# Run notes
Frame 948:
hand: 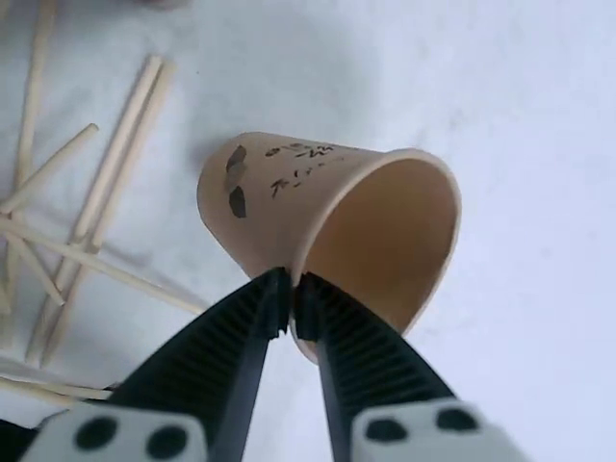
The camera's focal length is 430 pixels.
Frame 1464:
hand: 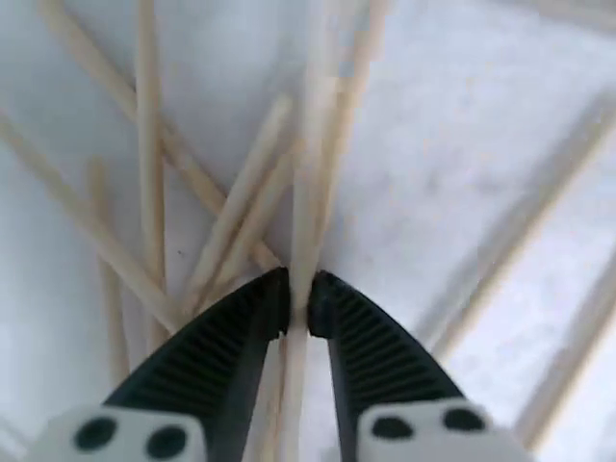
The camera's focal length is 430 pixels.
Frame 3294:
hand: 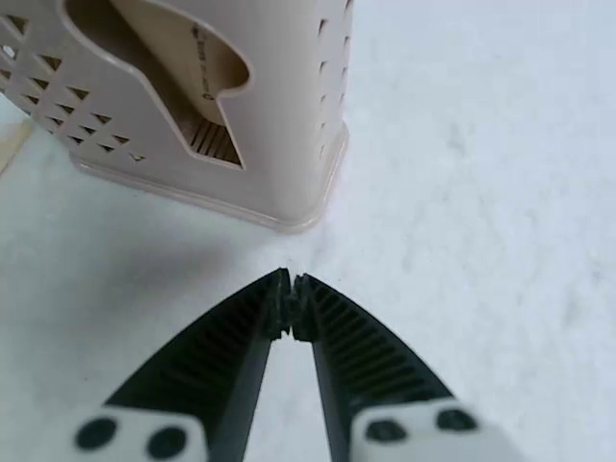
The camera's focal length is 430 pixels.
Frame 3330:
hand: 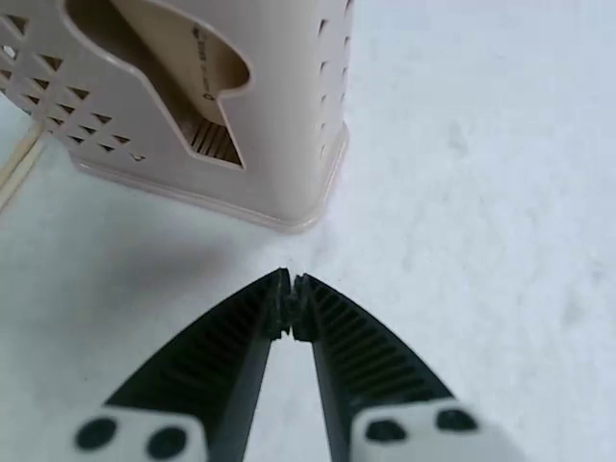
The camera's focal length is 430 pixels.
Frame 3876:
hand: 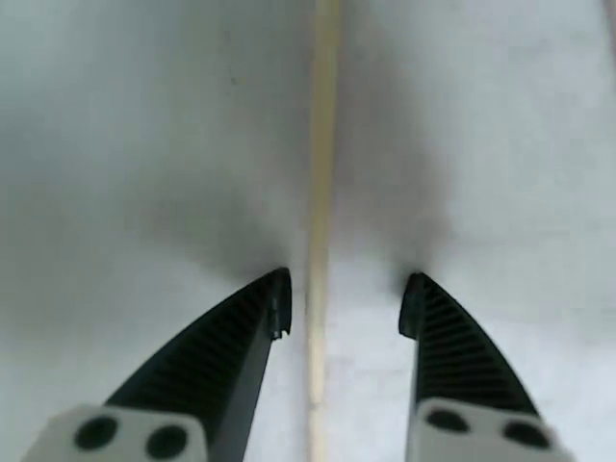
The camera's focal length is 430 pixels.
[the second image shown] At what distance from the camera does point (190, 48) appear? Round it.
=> Roughly 11 centimeters.
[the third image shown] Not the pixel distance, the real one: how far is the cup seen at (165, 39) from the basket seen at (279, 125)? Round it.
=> Somewhere around 4 centimeters.
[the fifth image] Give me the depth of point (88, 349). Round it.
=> 14 centimeters.
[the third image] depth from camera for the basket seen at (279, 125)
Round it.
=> Close to 14 centimeters.
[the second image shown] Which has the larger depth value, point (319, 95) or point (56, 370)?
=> Point (56, 370) is more distant.
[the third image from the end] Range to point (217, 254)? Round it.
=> It's about 21 centimeters away.
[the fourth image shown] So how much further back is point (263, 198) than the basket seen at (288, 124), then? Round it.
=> 6 centimeters farther.
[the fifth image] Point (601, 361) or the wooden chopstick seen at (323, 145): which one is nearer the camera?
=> Going with the wooden chopstick seen at (323, 145).
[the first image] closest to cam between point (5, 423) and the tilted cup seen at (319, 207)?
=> The tilted cup seen at (319, 207) is nearer the lens.
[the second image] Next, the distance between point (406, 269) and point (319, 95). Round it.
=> roughly 5 centimeters
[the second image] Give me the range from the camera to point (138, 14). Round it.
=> Estimated at 10 centimeters.
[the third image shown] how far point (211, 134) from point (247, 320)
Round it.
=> That's roughly 8 centimeters.
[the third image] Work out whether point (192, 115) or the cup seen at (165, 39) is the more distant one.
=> Point (192, 115) is more distant.
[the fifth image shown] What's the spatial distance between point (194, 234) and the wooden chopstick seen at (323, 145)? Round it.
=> ~5 centimeters
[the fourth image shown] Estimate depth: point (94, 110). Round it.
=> Looks like 16 centimeters.
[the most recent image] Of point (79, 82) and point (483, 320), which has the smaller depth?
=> Closer: point (79, 82)
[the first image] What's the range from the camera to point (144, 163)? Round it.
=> Close to 21 centimeters.
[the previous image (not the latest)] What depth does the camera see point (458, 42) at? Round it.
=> About 26 centimeters from the camera.
